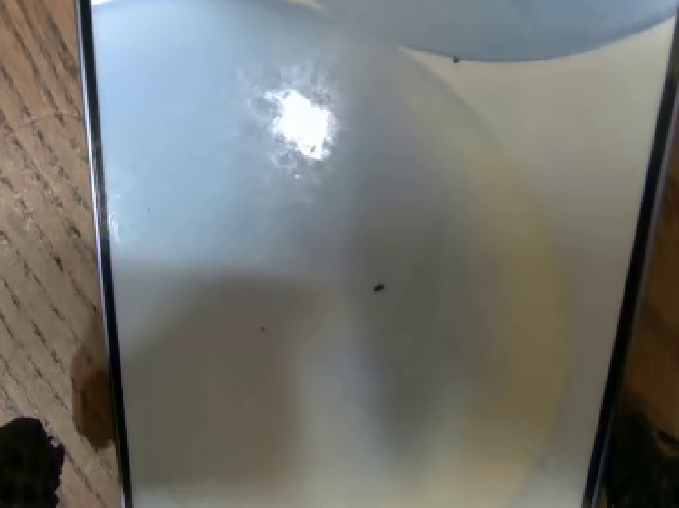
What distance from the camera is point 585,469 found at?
3.52 inches

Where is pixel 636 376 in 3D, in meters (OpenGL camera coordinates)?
(0.049, -0.020, -0.096)

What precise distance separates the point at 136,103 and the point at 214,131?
1.1 centimetres

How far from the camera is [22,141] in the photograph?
0.298 ft

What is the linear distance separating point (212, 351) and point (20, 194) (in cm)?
4.1

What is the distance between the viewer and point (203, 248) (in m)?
0.082

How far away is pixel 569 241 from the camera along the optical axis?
0.078 metres

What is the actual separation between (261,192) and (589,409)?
5.7cm

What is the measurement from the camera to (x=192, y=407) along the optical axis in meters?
0.091

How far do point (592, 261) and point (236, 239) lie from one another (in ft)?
0.158

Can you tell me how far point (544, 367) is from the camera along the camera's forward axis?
84mm

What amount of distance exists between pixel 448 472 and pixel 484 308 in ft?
0.090

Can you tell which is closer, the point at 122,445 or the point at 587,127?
the point at 587,127

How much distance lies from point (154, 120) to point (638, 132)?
2.43 inches

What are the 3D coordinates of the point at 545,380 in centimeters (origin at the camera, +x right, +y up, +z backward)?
(3.0, -1.8, -8.5)

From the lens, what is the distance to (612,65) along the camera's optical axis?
0.230 ft

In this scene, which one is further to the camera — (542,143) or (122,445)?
(122,445)

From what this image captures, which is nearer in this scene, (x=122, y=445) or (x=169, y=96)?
(x=169, y=96)

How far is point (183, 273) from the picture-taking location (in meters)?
0.083

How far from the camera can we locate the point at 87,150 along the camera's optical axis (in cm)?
9.0

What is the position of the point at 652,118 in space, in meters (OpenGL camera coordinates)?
(0.039, 0.017, -0.072)
